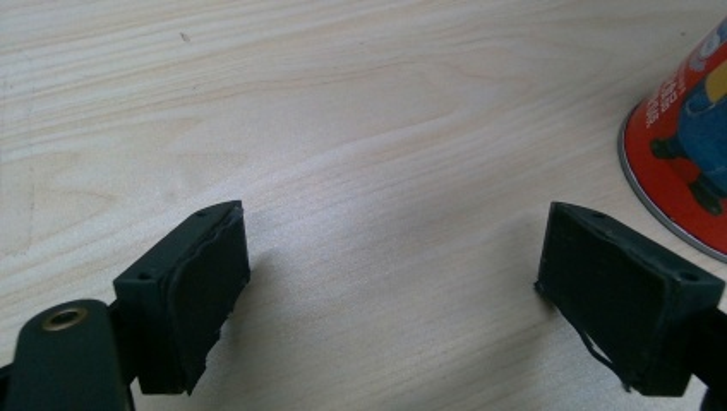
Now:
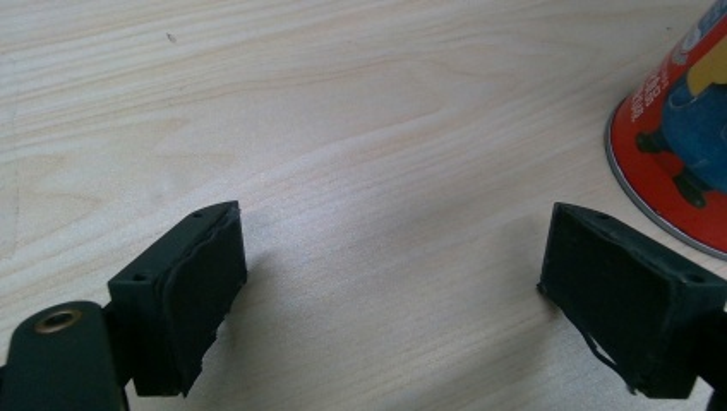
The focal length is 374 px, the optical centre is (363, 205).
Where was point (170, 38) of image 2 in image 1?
[184, 37]
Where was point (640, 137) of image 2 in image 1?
[655, 143]
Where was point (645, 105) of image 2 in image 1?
[661, 110]
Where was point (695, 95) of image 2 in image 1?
[713, 101]
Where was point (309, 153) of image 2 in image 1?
[321, 153]
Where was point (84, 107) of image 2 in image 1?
[99, 104]
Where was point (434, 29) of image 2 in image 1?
[447, 32]
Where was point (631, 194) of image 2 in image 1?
[645, 200]
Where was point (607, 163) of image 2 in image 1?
[621, 168]
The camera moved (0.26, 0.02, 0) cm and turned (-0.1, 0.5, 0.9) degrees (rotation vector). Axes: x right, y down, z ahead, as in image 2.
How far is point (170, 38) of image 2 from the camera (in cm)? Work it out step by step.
In image 1: (184, 37)
Lens distortion: small
Corrected for the turn = (184, 37) rotated by (0.1, -0.5, -0.9) degrees = (177, 38)
Parallax in x = 177 - 170 = 7 px, too small to triangulate
Depth ≈ 14.8 cm
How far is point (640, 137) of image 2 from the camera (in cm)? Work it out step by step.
In image 1: (655, 143)
Lens distortion: small
Corrected for the turn = (655, 143) rotated by (0.1, -0.5, -0.9) degrees = (649, 138)
Parallax in x = 649 - 640 = 9 px, too small to triangulate
Depth ≈ 11.0 cm
